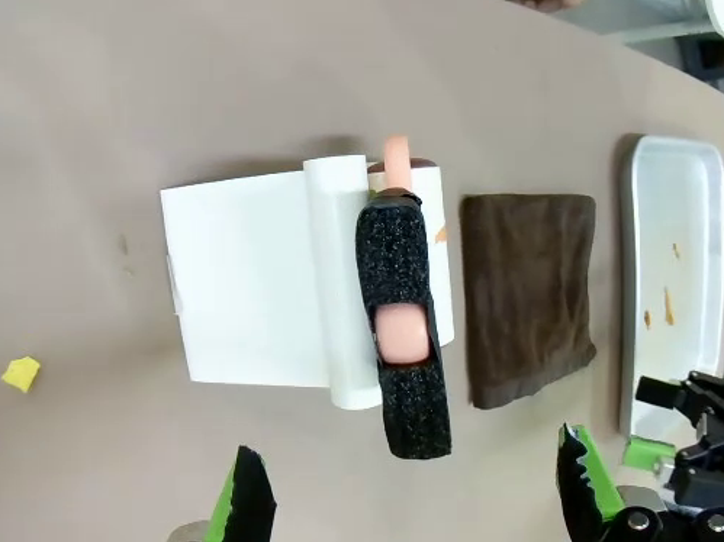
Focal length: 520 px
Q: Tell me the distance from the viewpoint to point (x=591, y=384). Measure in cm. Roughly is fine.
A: About 50 cm.
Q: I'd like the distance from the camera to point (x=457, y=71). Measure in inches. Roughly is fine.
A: Roughly 14 in.
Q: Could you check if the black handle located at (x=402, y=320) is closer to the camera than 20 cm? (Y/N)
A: Y
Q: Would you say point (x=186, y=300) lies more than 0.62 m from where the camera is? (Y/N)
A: N
